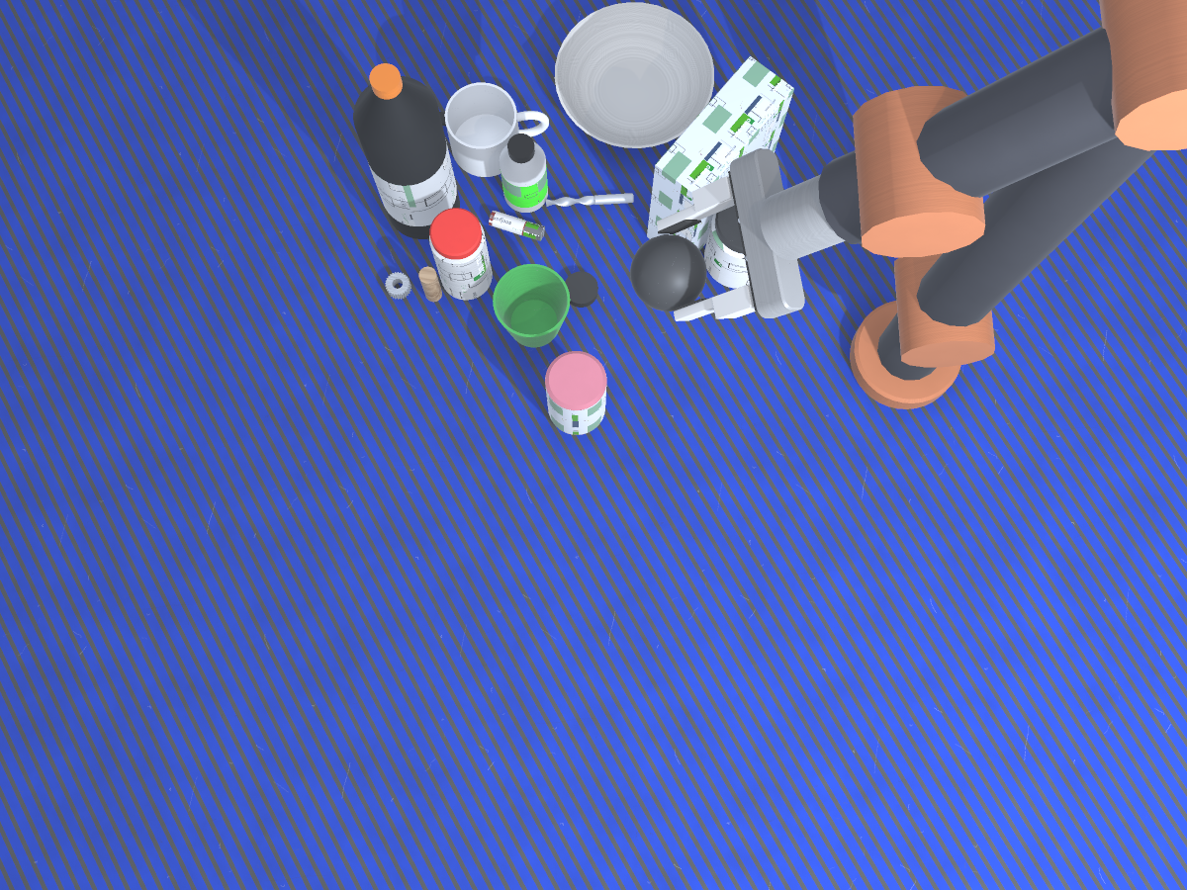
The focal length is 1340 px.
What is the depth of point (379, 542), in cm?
151.3
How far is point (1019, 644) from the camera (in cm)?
149.1
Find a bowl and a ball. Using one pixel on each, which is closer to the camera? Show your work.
Bowl: at (634, 74), depth ≈ 163.8 cm
Ball: at (668, 272), depth ≈ 122.8 cm
Compare the depths: 122.8 < 163.8
Closer: ball
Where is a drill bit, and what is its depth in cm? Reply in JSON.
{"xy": [593, 200], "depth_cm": 159.7}
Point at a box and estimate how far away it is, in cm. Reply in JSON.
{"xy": [719, 142], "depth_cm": 140.4}
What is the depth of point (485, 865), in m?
1.44
